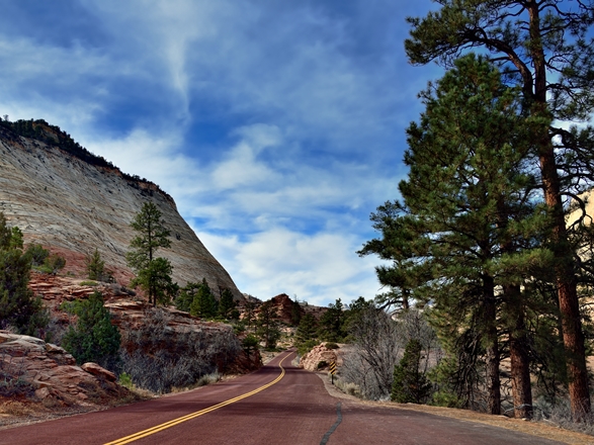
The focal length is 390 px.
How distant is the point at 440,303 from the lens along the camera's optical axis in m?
12.0

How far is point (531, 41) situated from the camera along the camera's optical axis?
12097 millimetres

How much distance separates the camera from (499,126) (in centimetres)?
1097

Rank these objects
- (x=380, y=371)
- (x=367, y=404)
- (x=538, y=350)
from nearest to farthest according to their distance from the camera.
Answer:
1. (x=538, y=350)
2. (x=367, y=404)
3. (x=380, y=371)

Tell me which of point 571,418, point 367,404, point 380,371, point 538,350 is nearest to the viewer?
point 571,418

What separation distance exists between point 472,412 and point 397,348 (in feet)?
30.8

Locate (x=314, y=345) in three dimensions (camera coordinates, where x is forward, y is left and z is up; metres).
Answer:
(54.06, -2.31, -17.20)

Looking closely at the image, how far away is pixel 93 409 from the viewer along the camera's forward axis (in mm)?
10440

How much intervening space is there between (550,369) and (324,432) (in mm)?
8204

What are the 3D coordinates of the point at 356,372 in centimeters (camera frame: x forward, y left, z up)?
(2451, -371, -947)

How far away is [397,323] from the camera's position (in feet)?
72.5

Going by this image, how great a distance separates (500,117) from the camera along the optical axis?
10839 mm

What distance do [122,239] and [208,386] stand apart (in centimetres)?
5271

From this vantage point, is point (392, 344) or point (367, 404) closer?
point (367, 404)

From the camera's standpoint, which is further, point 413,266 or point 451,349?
point 451,349

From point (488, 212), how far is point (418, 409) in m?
6.37

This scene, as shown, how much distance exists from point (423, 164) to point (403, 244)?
2.80 m

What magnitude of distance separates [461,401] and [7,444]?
517 inches

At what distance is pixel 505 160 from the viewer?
10.3m

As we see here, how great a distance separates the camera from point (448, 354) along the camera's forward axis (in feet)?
55.5

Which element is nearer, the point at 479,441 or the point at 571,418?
the point at 479,441

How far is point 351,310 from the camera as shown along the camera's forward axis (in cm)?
5047

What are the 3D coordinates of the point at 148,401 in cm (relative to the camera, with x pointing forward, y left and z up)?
(1315, 519, -621)
